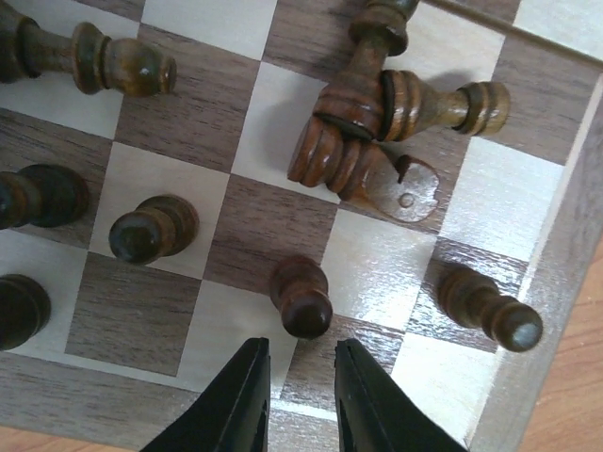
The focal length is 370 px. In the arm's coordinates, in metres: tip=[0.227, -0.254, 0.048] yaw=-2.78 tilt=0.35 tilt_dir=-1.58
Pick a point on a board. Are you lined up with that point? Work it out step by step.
Board: pixel (135, 339)
Going straight down, the gripper lands at: (298, 343)
Error right in the picture ≈ -0.046 m
Error up in the picture ≈ 0.003 m
Picture right, in the arm's axes = (cos(yaw), sin(yaw)) = (cos(-2.78), sin(-2.78)) = (-0.935, -0.354)
Picture up, in the arm's axes = (-sin(yaw), cos(yaw)) = (0.354, -0.935)
Move = error right * picture right + error up * picture up = -0.046 * (-0.935, -0.354) + 0.003 * (0.354, -0.935) = (0.044, 0.013) m
Target = tip + move = (0.227, -0.254) + (0.044, 0.013) = (0.271, -0.241) m
Distance to move = sqrt(0.044^2 + 0.013^2) = 0.046 m
Lined up (within 0.02 m)? 0.046 >= 0.02, so no
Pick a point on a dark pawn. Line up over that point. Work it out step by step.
Dark pawn: pixel (42, 195)
Going straight down, the gripper lands at: (298, 343)
Error right in the picture ≈ -0.056 m
Error up in the picture ≈ 0.044 m
Picture right, in the arm's axes = (cos(yaw), sin(yaw)) = (cos(-2.78), sin(-2.78)) = (-0.935, -0.354)
Picture up, in the arm's axes = (-sin(yaw), cos(yaw)) = (0.354, -0.935)
Move = error right * picture right + error up * picture up = -0.056 * (-0.935, -0.354) + 0.044 * (0.354, -0.935) = (0.068, -0.021) m
Target = tip + move = (0.227, -0.254) + (0.068, -0.021) = (0.295, -0.275) m
Distance to move = sqrt(0.068^2 + (-0.021)^2) = 0.071 m
Lined up before moving (within 0.02 m)? 0.071 >= 0.02, so no
